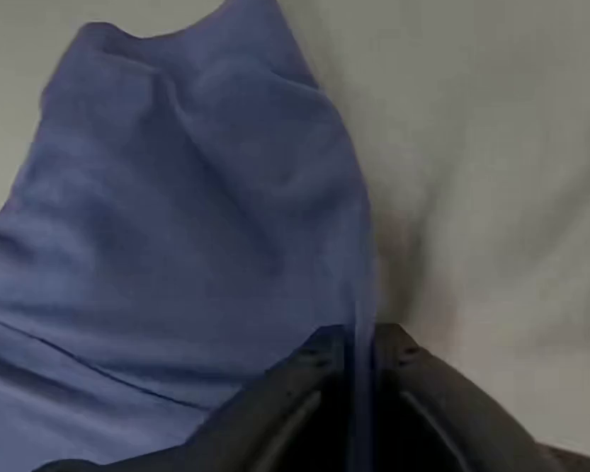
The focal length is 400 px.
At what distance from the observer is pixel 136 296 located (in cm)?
14.1

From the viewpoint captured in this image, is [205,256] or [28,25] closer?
[205,256]

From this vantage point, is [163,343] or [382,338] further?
[163,343]

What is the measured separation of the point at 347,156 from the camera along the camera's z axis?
143mm

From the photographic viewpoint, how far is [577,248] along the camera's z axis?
0.119 m

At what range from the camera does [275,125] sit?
151mm

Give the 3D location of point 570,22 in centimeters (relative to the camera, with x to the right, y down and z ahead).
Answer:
(13.4, -10.2, 14.5)

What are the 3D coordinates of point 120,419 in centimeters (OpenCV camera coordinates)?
(-6.4, 6.8, 13.1)

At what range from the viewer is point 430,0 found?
0.163m

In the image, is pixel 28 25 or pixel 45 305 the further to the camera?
pixel 28 25

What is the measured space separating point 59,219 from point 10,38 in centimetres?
18.4

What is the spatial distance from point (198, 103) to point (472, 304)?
0.132m

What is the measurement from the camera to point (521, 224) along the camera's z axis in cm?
12.6

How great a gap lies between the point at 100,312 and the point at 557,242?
0.549 feet

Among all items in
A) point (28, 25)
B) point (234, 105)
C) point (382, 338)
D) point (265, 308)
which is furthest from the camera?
point (28, 25)

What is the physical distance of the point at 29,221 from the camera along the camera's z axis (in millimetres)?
159

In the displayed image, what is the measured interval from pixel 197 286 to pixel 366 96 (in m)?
0.097

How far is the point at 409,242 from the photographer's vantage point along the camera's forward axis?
132mm

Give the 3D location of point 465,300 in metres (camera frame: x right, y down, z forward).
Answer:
(0.055, 0.023, 0.123)

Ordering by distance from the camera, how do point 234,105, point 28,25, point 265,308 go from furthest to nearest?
point 28,25, point 234,105, point 265,308

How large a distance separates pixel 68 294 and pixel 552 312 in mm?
176

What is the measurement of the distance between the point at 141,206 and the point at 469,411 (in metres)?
0.131

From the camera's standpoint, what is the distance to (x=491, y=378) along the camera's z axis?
0.375 ft
